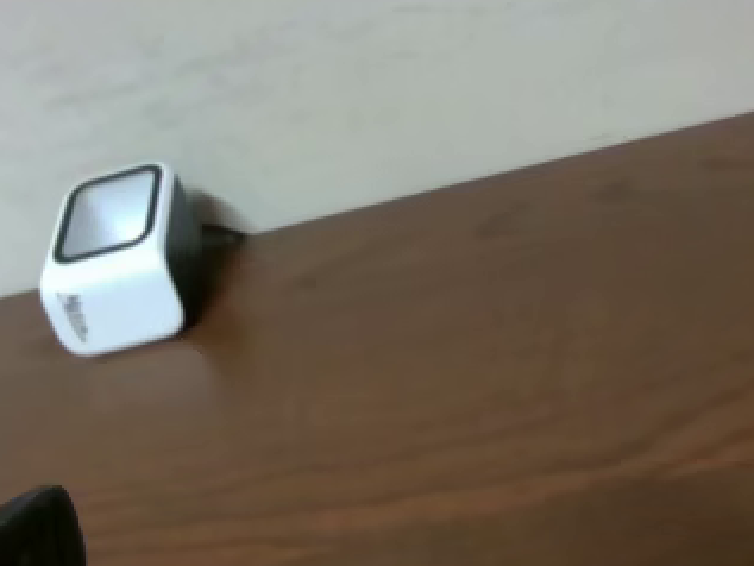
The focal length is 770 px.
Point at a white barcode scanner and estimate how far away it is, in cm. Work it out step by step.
Position in the image: (117, 260)
Opposite edges: (40, 279), (199, 240)
Apparent size = √((199 - 40)² + (279 - 240)²) = 164 px
Real size ≈ 10.4 cm
Distance = focal length × real size / apparent size = 770 × 10.4 / 164 = 48.8 cm
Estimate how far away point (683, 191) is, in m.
0.509
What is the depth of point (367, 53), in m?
0.552
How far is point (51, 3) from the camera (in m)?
0.528
